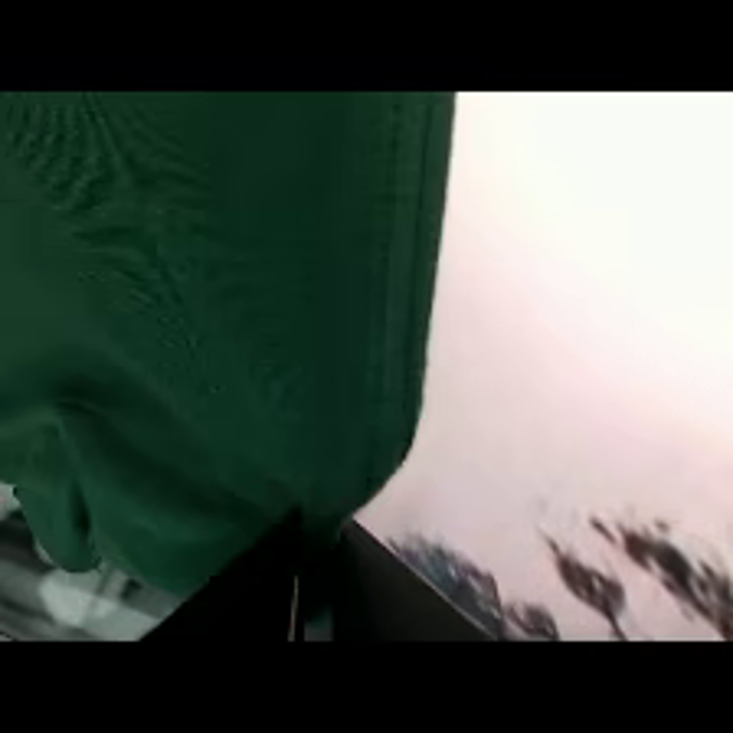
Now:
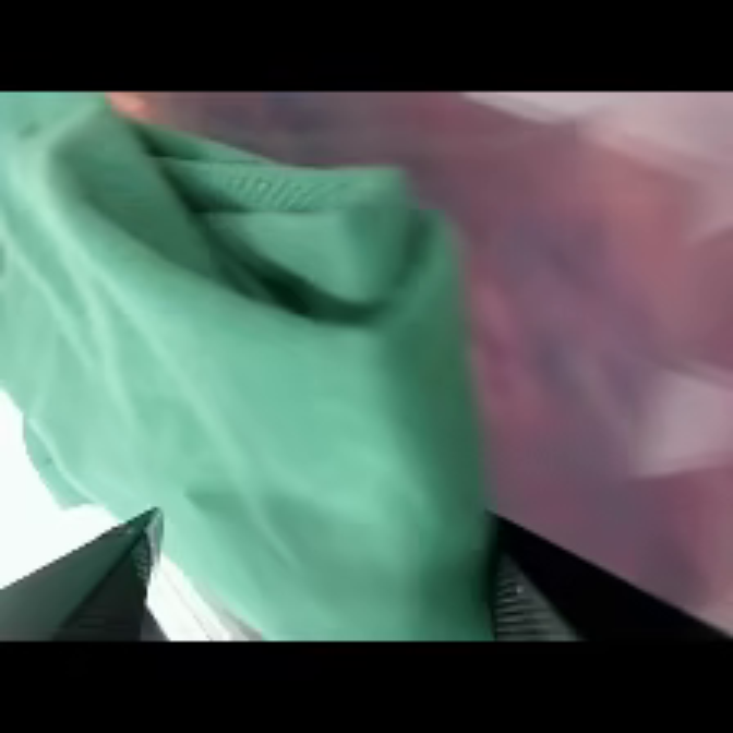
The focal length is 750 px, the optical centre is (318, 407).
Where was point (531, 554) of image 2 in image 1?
on the gripper
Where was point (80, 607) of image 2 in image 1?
on the gripper
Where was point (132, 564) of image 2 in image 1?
on the gripper
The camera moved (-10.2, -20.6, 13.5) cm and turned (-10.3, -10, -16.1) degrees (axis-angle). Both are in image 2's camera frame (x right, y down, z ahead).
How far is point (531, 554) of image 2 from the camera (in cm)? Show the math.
Same point in image 1: it moves with the camera, so can't triangulate
Depth by eye ≈ 15.9 cm
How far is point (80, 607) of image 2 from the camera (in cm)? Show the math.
Same point in image 1: it moves with the camera, so can't triangulate
Depth by eye ≈ 14.5 cm
